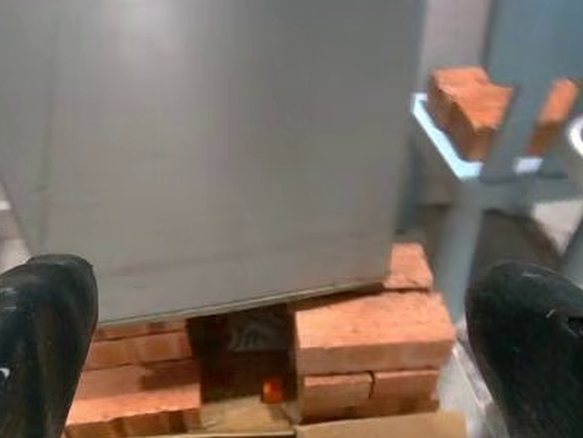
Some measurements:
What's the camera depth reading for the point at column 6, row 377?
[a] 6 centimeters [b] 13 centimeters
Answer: a
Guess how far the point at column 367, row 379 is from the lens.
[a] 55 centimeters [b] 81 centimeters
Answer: b
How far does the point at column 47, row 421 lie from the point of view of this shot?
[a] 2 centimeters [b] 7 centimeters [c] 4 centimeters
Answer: b
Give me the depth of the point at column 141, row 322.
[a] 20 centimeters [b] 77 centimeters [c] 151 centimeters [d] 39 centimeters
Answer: b
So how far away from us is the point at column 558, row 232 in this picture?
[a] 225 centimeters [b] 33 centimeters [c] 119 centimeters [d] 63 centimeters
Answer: c
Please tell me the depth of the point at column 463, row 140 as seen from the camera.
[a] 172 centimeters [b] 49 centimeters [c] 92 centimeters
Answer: c
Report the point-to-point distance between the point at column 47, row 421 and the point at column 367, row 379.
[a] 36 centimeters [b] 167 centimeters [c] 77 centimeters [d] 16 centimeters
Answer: c
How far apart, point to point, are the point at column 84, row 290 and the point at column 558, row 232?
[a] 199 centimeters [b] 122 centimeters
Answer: b
